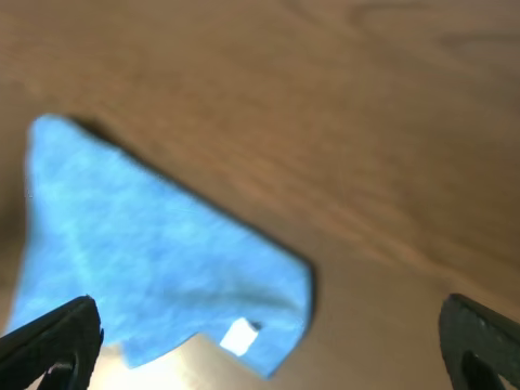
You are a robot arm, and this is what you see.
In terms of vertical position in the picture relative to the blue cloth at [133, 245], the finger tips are further down.
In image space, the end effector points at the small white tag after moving down.
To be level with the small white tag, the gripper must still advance 16.5 centimeters.
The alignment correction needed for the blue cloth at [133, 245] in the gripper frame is 13.4 centimeters left and 12.5 centimeters down.
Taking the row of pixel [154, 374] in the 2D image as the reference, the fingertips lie above it.
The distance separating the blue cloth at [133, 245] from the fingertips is 29.4 centimeters.
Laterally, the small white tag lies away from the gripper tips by 2.1 centimeters left.
